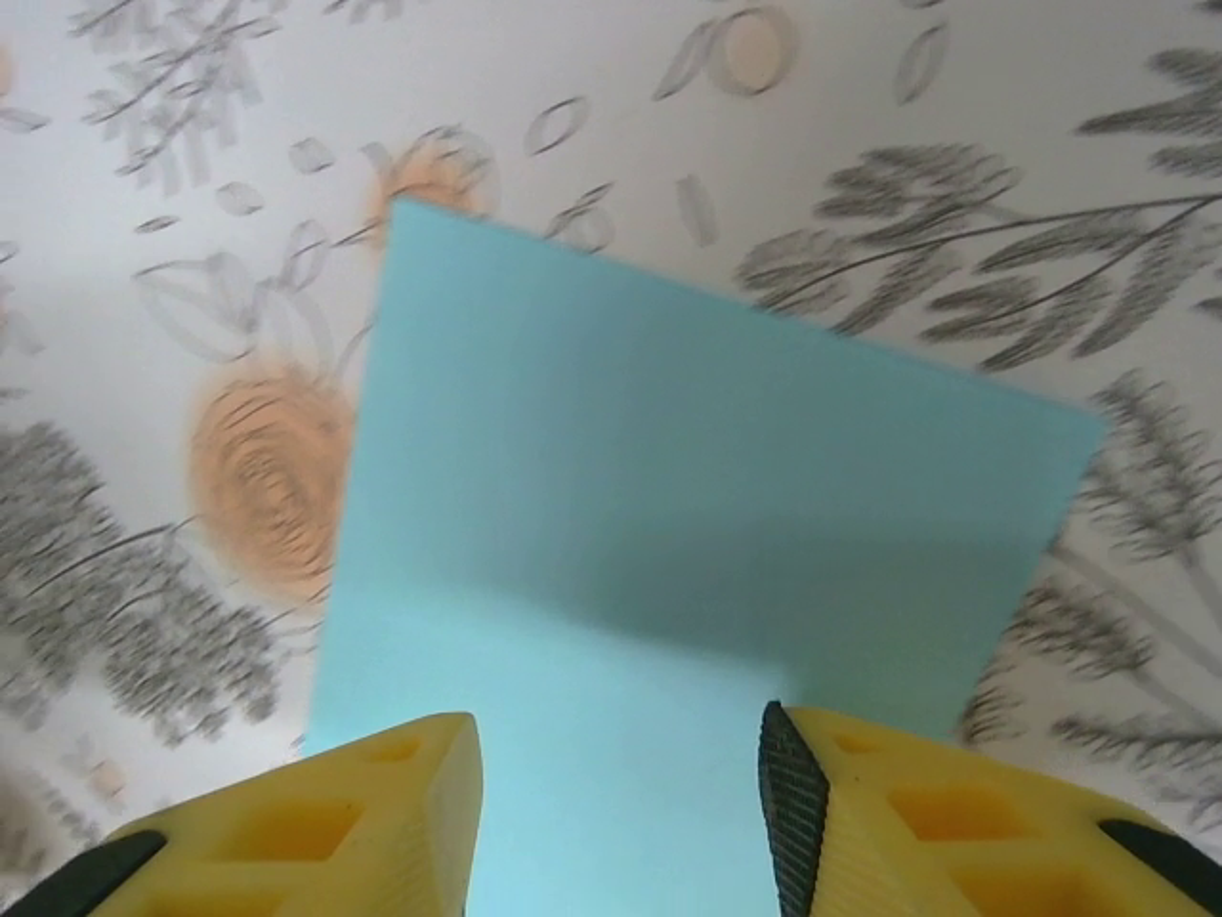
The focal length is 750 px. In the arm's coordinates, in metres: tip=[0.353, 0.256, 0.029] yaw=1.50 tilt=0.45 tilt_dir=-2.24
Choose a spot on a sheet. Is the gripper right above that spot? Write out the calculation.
Sheet: pixel (707, 497)
Going straight down, the gripper lands at: (665, 683)
Error right in the picture ~ 0.006 m
Error up in the picture ~ 0.028 m
Picture right, in the arm's axes = (cos(yaw), sin(yaw)) = (cos(1.50), sin(1.50)) = (0.071, 0.997)
Picture up, in the arm's axes = (-sin(yaw), cos(yaw)) = (-0.997, 0.071)
Move = error right * picture right + error up * picture up = 0.006 * (0.071, 0.997) + 0.028 * (-0.997, 0.071) = (-0.027, 0.008) m
Target = tip + move = (0.353, 0.256) + (-0.027, 0.008) = (0.326, 0.264) m
Length of the move = sqrt((-0.027)**2 + 0.008**2) = 0.028 m
Lined up (within 0.02 m)? 0.028 >= 0.02, so no
